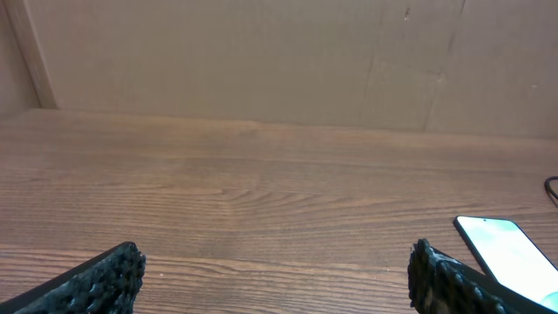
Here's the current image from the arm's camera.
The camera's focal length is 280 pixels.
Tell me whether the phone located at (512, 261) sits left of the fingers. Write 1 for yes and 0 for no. 0
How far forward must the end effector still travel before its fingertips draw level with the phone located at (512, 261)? Something like 6.1 inches.
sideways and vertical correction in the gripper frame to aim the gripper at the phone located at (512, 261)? The gripper should go 10.1 inches right and 6.5 inches down.
